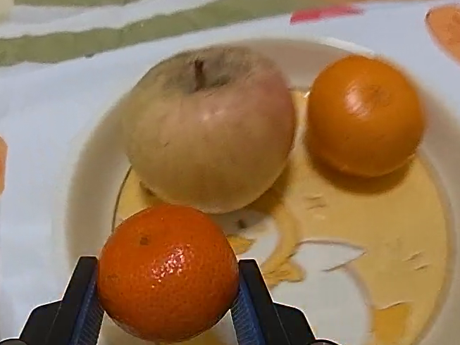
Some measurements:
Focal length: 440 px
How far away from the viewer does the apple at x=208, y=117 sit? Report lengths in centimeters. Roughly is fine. 15 cm.
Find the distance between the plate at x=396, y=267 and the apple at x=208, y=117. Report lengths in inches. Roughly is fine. 4 in.
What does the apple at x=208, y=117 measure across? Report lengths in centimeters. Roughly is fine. 7 cm.
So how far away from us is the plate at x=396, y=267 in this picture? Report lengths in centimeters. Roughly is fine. 17 cm.
